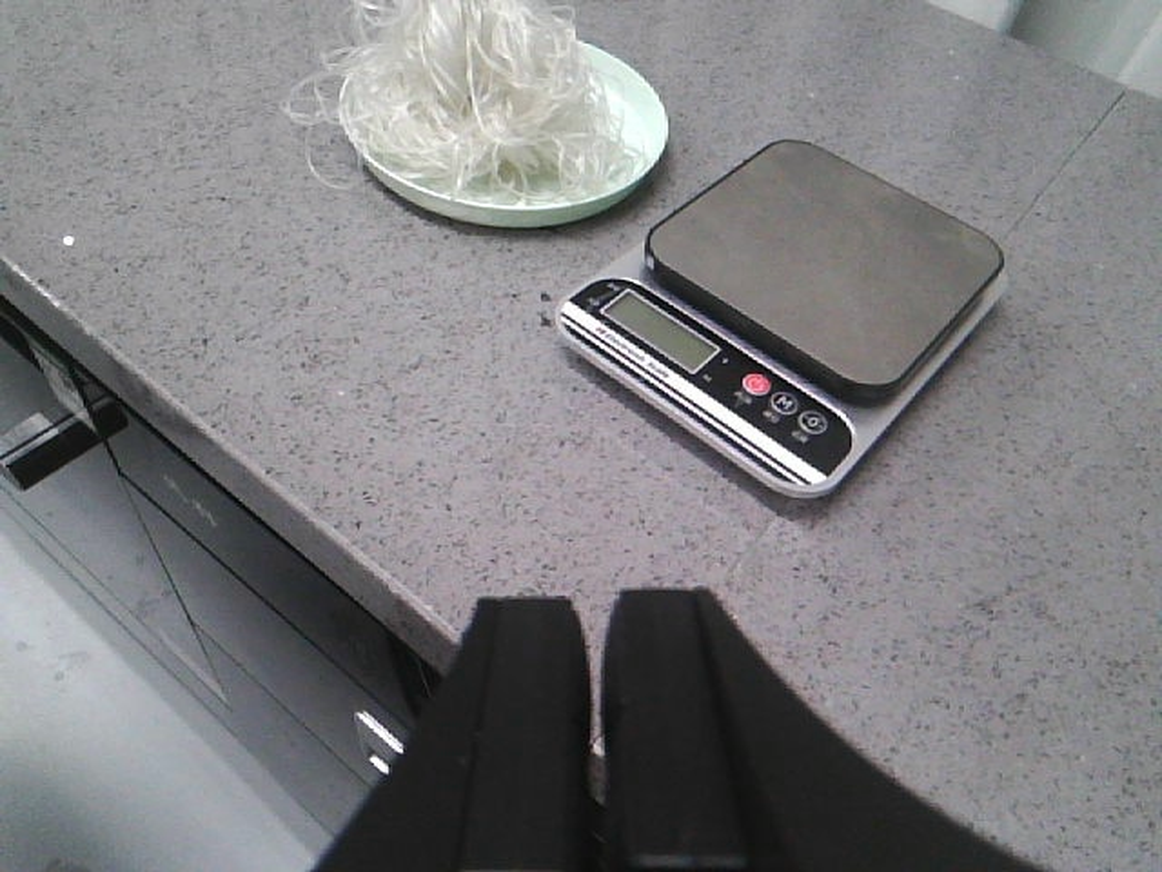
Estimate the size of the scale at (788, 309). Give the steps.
Physical size: about 14.1 cm
Edge pixels: (682, 207), (908, 402)
Size in pixels = sqrt((908 - 682)^2 + (402 - 207)^2) = 298 px
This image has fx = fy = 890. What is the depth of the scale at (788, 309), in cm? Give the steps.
Distance from the camera = focal length * physical size / size in pixels = 890 * 14.1 / 298 = 42.1 cm
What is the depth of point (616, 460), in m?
0.38
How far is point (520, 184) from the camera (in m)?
0.47
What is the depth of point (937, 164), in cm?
55.6
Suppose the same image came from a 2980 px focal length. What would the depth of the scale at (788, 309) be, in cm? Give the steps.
Distance from the camera = focal length * physical size / size in pixels = 2980 * 14.1 / 298 = 141.0 cm
